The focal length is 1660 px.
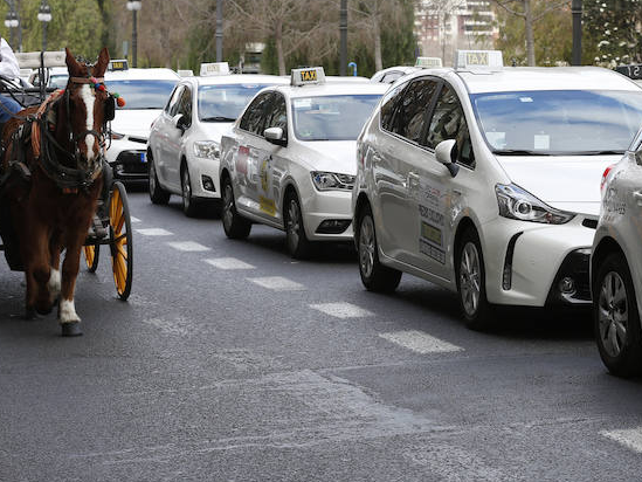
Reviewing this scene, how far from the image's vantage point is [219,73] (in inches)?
951

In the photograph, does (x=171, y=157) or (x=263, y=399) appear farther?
(x=171, y=157)

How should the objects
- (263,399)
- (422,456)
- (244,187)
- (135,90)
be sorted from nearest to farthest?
(422,456) → (263,399) → (244,187) → (135,90)

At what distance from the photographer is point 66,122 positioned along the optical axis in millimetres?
10780

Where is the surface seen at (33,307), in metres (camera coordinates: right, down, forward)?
(-2.01, 0.46, 11.64)

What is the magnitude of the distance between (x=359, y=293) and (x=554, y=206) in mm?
2935

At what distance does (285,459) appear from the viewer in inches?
281

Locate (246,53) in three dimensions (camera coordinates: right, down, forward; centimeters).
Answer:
(-341, -856, 7563)

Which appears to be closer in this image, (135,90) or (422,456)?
(422,456)

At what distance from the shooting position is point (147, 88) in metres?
27.0

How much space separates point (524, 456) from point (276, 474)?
108cm

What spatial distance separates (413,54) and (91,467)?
63.5 meters

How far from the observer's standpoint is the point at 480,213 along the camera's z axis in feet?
34.9

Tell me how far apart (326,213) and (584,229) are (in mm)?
5096

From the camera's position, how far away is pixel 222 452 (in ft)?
24.0

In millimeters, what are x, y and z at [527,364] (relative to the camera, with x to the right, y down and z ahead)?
(1189, 709, 9548)

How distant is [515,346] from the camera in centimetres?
1023

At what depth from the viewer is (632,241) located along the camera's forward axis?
8.68 metres

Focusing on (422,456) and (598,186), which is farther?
(598,186)

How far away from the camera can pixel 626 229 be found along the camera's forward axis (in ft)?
28.8

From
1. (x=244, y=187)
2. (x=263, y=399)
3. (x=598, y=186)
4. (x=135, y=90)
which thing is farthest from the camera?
(x=135, y=90)

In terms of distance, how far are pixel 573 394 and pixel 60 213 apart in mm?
4017

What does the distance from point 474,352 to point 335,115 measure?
6984 millimetres
